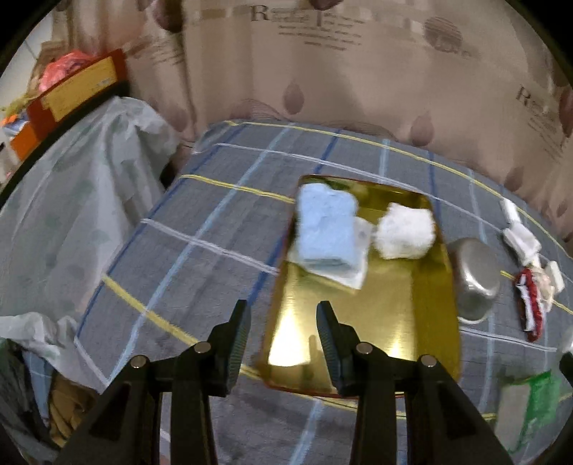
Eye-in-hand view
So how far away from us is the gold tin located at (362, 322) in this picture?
About 20.4 cm.
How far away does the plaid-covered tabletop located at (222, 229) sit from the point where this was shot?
It's 27.8 cm away.
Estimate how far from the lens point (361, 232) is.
About 25.4 cm.
